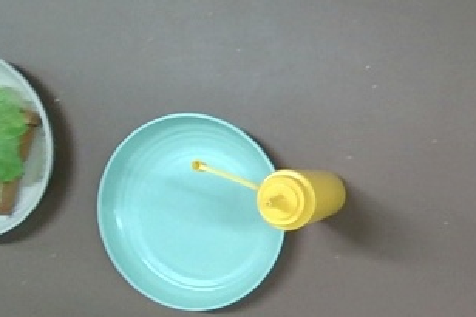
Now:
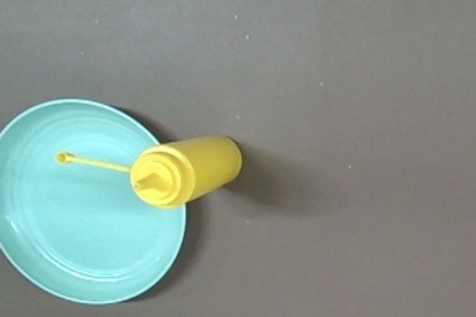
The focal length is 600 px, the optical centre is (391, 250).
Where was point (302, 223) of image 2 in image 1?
[389, 267]
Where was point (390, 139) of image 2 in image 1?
out of view
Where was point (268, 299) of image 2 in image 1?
out of view
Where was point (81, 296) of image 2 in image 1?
[165, 298]
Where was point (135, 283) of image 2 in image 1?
[218, 296]
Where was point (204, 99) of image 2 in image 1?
[322, 136]
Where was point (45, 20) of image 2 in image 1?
[193, 42]
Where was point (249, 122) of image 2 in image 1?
[359, 164]
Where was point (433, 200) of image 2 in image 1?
out of view
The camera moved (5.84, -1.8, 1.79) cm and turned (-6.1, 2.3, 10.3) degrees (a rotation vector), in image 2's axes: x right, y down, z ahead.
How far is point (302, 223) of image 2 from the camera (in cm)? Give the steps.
Match in image 1: (389, 267)
Lens distortion: small
With the camera's turn undone = (389, 267) rotated by (6.1, -2.3, -10.3) degrees = (362, 206)
Disparity in x = 362 - 302 = 60 px
Pixels from centre = 362 - 391 = -29 px
Depth = (focal length * move right - pixels from centre * move ahead) / disparity = (600 * 5.84 - (-29) * 1.79) / 60 = (3504 - (-51.91)) / 60 = 3555.91 / 60 = 59.3 cm
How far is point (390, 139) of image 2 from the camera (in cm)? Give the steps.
Match in image 1: out of view, so can't triangulate
Estimated depth: about 55.9 cm
